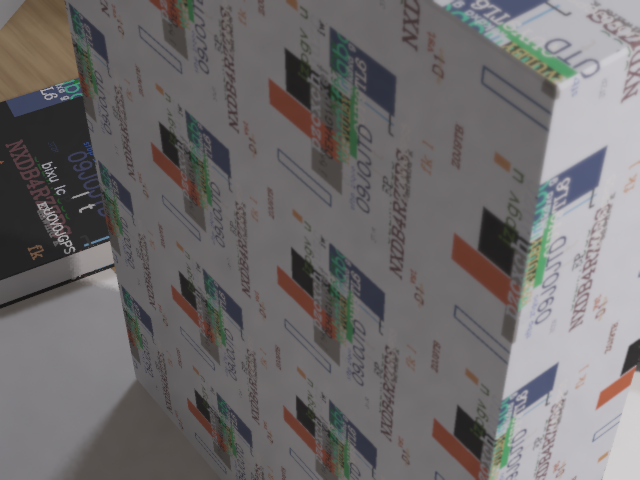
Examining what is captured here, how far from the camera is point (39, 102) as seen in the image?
24.51 inches

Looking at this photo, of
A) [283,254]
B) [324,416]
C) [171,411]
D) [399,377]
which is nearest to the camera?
[399,377]

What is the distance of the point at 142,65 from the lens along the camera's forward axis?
13.82 inches

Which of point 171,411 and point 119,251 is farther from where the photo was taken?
point 171,411

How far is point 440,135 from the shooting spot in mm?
240

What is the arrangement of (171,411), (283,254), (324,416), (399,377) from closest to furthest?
(399,377), (283,254), (324,416), (171,411)

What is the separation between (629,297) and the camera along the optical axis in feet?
0.92

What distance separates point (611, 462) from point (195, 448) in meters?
0.17

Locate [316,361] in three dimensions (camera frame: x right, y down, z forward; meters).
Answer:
(-0.001, 0.035, 0.346)

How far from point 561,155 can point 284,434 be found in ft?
0.67

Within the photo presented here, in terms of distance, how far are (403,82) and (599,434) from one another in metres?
0.13

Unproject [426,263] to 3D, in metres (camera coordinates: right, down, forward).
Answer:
(0.024, 0.005, 0.268)

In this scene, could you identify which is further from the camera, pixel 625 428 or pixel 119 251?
pixel 625 428

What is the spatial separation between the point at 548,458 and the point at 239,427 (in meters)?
0.15

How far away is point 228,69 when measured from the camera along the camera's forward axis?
1.002ft

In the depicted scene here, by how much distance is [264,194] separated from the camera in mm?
322

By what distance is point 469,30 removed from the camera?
21.7 centimetres

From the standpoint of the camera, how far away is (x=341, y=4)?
0.25 m

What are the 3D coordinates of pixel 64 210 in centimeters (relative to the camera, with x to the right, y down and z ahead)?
(-12.1, -1.4, 56.7)

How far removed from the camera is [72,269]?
557mm

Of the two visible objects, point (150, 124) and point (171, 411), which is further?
point (171, 411)

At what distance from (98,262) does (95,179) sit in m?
0.04

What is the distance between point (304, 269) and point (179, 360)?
5.75 inches
